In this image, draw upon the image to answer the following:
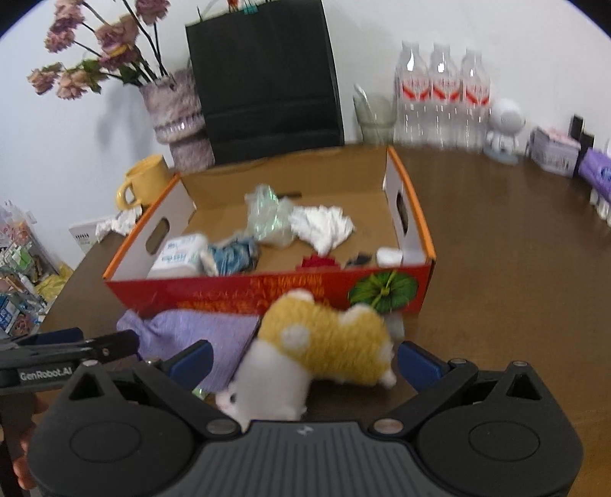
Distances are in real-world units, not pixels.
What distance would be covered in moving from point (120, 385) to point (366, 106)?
1.918ft

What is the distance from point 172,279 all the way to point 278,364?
0.416 feet

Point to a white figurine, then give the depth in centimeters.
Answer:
[504, 130], 41.2 centimeters

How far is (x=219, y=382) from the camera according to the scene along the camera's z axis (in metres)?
0.196

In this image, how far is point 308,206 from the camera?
0.404 m

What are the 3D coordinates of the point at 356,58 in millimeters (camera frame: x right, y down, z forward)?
(99, -427, 436)

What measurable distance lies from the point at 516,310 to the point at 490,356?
0.221ft

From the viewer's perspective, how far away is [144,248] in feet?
1.072

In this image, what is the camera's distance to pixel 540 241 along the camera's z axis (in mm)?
289

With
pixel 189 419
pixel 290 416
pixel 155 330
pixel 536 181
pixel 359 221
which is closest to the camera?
pixel 189 419

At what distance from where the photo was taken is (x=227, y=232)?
1.292 ft

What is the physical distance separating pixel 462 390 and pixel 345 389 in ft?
0.522

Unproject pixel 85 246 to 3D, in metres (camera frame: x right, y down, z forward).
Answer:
(-1.039, -0.136, 1.038)

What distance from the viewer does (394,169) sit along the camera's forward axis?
12.94 inches

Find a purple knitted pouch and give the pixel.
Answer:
(206, 336)

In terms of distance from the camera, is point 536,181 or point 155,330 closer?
point 155,330

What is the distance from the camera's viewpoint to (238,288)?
0.240 meters

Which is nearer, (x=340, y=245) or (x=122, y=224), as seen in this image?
(x=340, y=245)

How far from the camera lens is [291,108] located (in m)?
0.436
